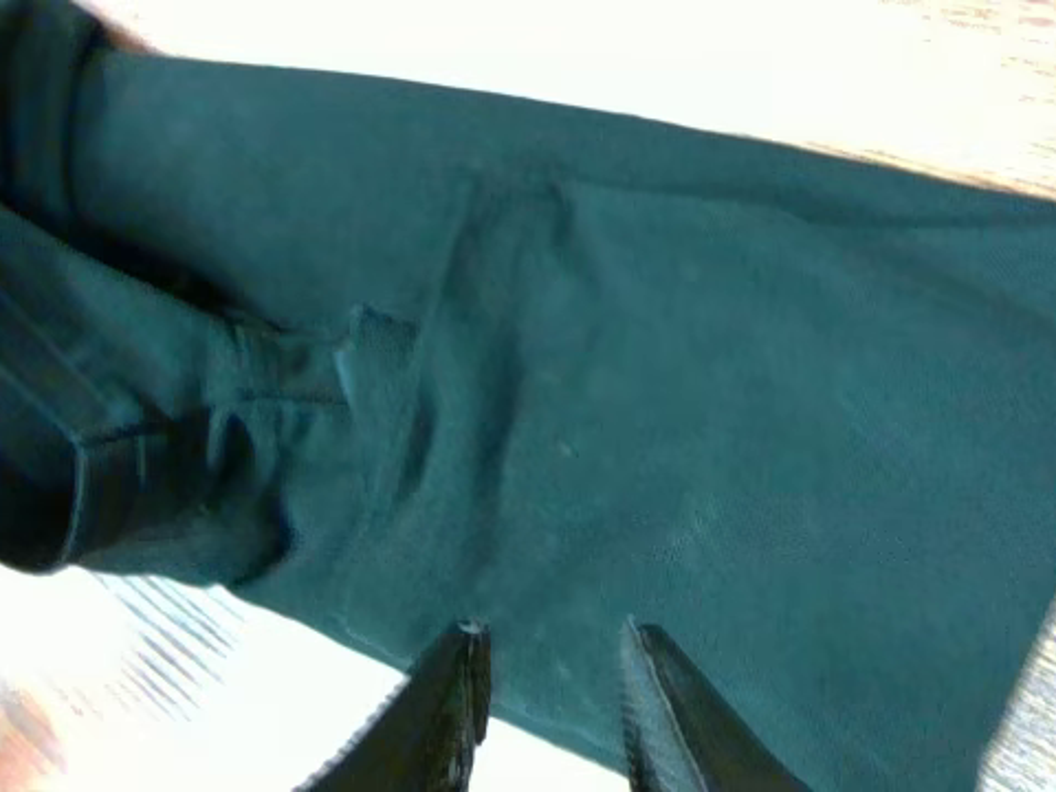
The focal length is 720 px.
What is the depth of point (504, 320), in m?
0.209
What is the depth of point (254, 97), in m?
0.252
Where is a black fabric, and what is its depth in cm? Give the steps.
Position in the image: (408, 355)
Endpoints: (417, 650), (522, 101)
Size in the image = sqrt((522 - 417)**2 + (650 - 101)**2) = 559 px
Physical size ~ 16.8 cm
Distance = focal length * physical size / size in the image = 720 * 16.8 / 559 = 21.6 cm
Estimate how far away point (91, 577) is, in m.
0.299
